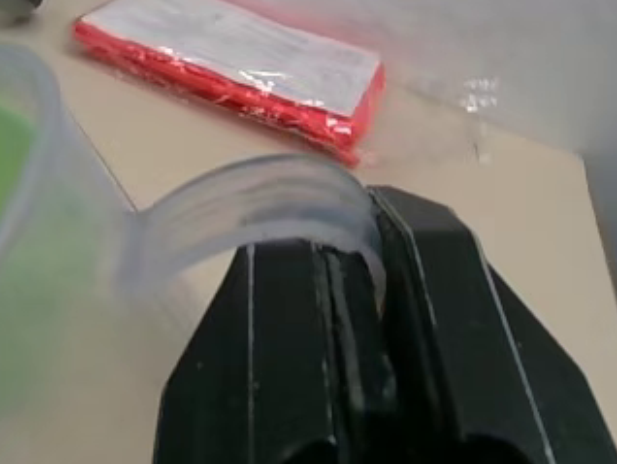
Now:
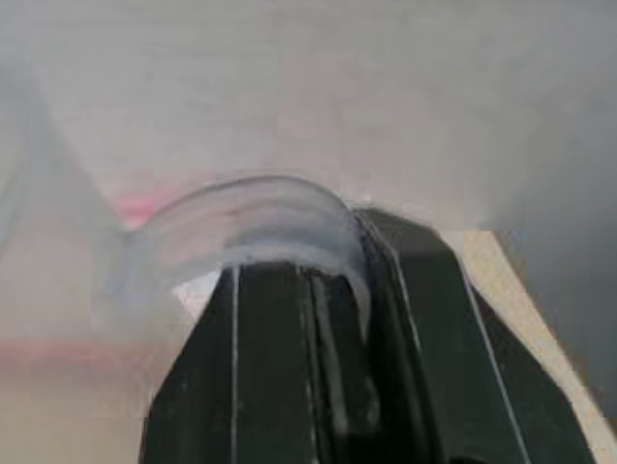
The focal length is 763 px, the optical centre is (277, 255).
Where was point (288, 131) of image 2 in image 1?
out of view
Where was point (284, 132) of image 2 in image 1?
[446, 0]
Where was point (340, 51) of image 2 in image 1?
out of view
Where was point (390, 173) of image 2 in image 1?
[520, 72]
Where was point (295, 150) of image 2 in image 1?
[449, 19]
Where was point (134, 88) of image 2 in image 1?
out of view
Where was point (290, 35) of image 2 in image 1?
out of view
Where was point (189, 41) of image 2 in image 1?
out of view
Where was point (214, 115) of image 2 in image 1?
out of view
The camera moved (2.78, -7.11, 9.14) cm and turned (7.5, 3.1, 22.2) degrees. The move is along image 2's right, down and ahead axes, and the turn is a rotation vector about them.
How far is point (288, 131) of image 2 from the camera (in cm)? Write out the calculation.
Same point in image 1: out of view, so can't triangulate
Estimated depth ≈ 59.4 cm
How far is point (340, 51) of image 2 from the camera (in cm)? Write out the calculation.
Same point in image 1: out of view, so can't triangulate
Estimated depth ≈ 57.3 cm
